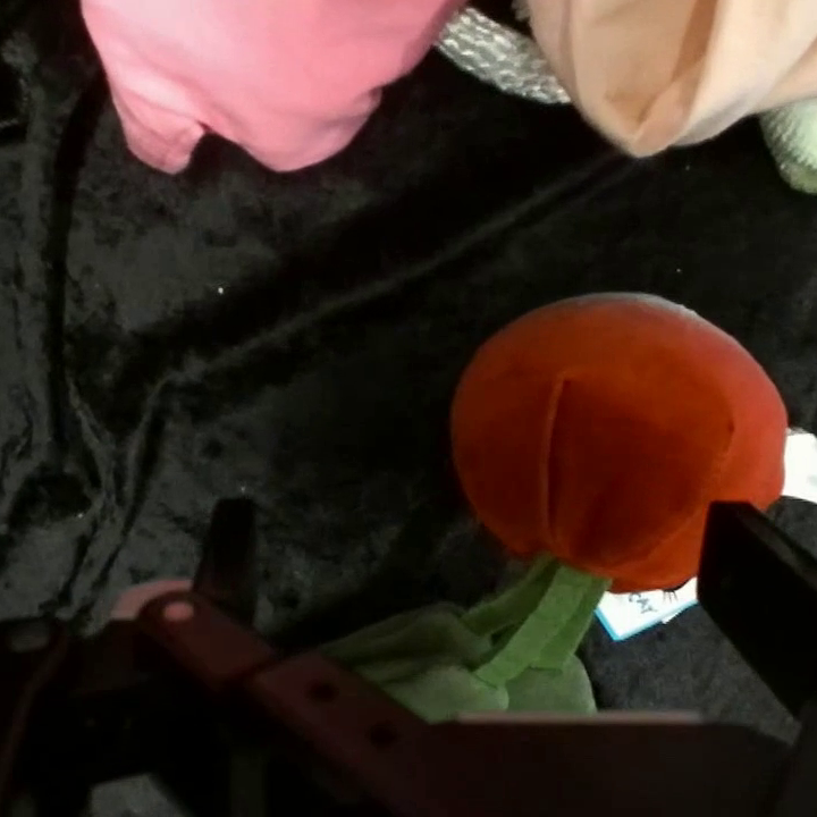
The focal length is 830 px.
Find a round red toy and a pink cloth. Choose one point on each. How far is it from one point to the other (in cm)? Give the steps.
Round red toy: at (616, 404), depth ≈ 18.6 cm
Pink cloth: at (262, 72), depth ≈ 18.5 cm
Gap in the image plane ≈ 10.8 cm
Depth gap = 18.6 − 18.5 = 0.1 cm
Total distance = √(gap in the image plane² + depth gap²) = √(10.8² + 0.1²) = 10.8 cm
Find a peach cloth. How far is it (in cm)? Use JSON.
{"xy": [671, 66], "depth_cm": 16.6}
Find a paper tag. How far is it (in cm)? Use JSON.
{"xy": [631, 611], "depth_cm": 26.7}
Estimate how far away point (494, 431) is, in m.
0.206
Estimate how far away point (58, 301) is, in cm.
23.2
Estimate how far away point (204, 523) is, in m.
0.254
